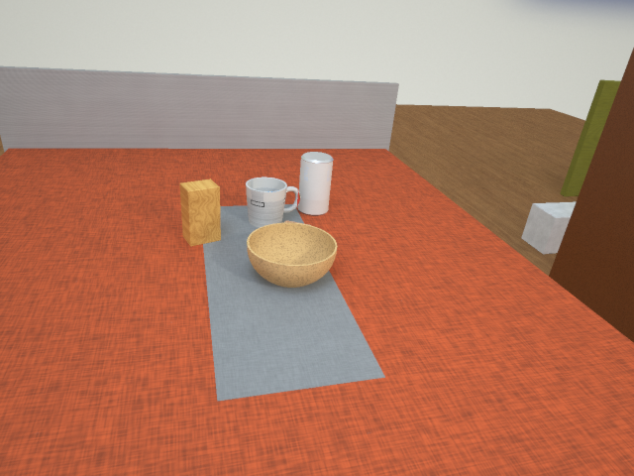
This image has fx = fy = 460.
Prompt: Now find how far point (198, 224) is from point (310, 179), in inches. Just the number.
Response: 9.9

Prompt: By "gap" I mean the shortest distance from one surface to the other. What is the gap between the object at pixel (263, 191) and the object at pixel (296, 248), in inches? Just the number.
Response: 3.5

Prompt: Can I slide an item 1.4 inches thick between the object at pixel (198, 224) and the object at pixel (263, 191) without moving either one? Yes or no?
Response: Yes.

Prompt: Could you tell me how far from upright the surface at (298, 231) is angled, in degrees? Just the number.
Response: 8

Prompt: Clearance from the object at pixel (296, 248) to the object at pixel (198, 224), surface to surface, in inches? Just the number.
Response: 3.6

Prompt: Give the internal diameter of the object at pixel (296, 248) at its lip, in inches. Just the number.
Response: 5.4

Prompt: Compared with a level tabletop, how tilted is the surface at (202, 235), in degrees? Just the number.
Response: 90

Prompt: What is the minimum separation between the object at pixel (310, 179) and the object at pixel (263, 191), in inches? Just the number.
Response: 0.7

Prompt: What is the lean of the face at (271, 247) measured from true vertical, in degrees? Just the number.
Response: 34

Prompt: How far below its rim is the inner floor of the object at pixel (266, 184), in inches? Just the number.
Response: 3.0

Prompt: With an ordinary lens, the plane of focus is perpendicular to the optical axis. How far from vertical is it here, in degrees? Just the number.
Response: 27

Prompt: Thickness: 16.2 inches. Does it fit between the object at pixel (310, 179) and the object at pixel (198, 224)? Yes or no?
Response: No.

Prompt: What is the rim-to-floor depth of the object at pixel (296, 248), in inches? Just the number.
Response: 2.2

